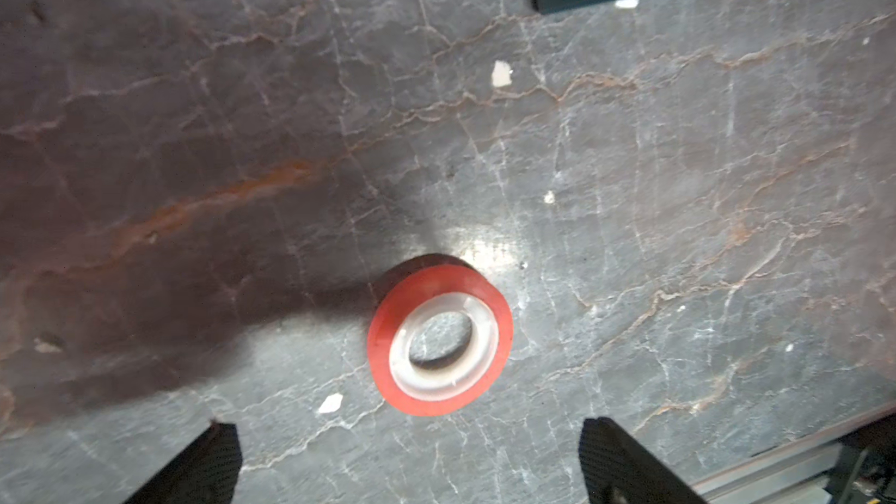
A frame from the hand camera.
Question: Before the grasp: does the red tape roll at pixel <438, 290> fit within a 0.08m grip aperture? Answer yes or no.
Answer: Yes.

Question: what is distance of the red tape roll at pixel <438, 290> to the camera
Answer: 11.8cm.

